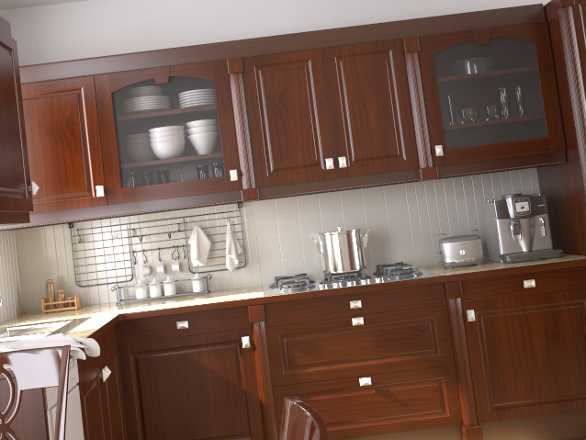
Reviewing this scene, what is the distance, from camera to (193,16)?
4298mm

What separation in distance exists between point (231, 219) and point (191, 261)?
12.0 inches

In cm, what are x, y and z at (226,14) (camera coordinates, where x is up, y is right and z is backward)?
(111, -36, -431)

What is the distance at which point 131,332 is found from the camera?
372 cm

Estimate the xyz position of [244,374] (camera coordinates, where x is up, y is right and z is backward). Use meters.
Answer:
(-0.70, -0.22, -3.75)

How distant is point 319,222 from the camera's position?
4334 millimetres

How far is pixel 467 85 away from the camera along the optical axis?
3.90 metres

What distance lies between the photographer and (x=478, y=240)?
402 cm

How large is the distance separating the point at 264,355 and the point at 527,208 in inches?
57.2

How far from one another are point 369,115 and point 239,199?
74cm

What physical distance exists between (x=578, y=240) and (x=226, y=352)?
5.73 ft

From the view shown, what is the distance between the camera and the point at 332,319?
148 inches

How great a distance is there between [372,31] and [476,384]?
171 cm

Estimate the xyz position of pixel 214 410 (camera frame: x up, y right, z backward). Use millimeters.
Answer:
(-859, -358, -3741)

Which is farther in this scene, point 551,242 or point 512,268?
point 551,242

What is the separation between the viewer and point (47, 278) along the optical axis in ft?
14.0

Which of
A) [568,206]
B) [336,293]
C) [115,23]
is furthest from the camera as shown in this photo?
[115,23]

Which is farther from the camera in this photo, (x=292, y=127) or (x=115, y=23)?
(x=115, y=23)

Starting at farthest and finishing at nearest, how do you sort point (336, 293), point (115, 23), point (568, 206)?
point (115, 23), point (568, 206), point (336, 293)

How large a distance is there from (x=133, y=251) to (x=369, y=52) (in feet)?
5.23

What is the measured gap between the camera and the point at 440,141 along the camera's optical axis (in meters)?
3.89

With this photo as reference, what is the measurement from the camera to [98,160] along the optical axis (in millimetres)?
3826

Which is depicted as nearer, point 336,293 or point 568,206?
point 336,293
